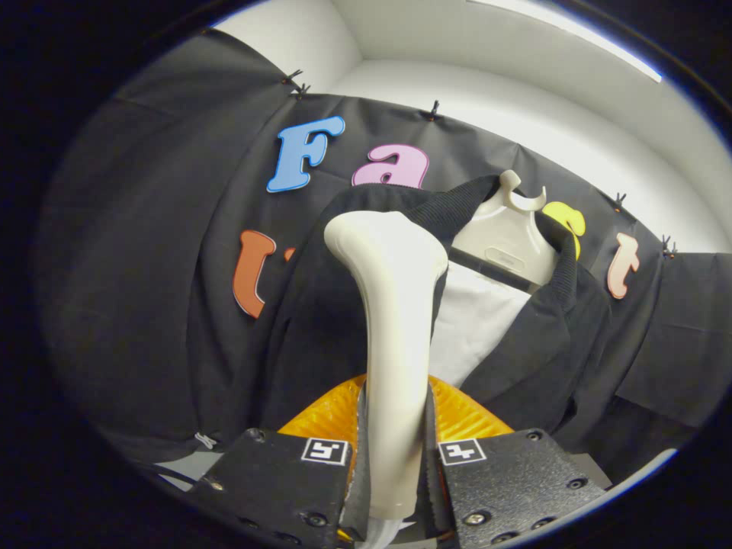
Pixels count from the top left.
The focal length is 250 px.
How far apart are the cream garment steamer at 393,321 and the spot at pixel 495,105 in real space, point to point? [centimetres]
112.1 centimetres
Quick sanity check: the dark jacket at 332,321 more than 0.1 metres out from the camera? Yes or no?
yes
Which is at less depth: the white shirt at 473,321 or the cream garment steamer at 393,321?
the cream garment steamer
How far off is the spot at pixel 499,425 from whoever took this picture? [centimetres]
6.9 centimetres
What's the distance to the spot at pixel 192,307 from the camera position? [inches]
29.0 inches
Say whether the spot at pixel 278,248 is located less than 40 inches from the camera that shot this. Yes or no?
yes
